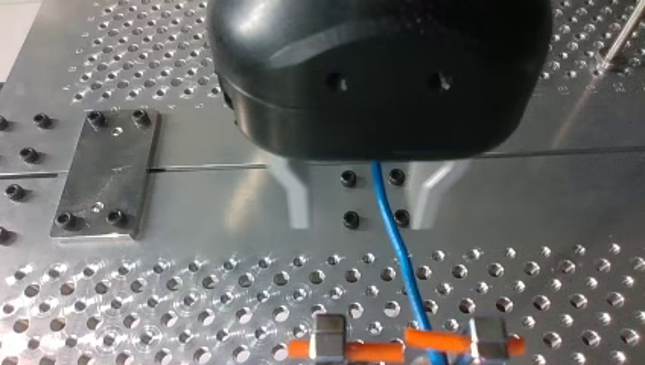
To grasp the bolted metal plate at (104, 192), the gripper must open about five centimetres.
